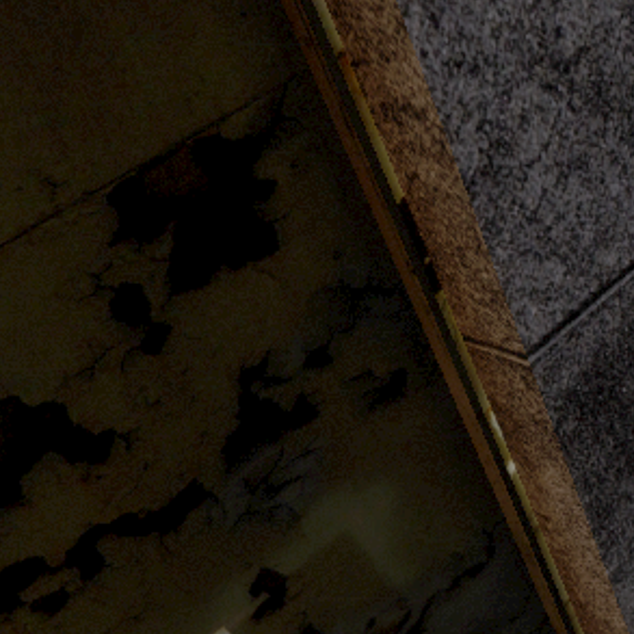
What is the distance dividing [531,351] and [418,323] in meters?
0.25

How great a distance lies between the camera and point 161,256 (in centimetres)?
123

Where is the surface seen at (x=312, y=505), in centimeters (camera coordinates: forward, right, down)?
(151, -1, 41)

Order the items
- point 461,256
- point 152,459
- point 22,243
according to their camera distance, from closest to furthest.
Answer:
point 22,243, point 152,459, point 461,256

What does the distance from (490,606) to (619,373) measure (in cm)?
73

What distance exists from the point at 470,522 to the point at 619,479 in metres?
0.37

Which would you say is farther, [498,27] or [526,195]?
[526,195]

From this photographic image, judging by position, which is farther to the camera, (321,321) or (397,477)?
(397,477)

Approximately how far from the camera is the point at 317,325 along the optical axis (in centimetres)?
142

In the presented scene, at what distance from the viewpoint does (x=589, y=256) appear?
1.46 metres

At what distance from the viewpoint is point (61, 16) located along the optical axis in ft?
3.54

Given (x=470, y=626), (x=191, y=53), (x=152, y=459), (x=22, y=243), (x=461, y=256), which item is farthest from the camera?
(x=470, y=626)

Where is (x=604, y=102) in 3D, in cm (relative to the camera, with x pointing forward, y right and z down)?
(140, 58, -43)

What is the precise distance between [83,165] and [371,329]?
68cm

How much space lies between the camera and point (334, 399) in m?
1.48

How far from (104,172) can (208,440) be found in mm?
544

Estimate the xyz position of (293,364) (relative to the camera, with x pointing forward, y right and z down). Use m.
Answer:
(1.41, -0.05, 0.10)

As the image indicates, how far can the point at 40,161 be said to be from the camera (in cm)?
110

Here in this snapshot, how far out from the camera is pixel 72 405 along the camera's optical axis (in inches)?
47.5

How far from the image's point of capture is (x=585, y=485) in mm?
1602

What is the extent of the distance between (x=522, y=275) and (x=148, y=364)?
74cm

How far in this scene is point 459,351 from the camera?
164 centimetres

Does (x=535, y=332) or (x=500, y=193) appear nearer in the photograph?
(x=500, y=193)
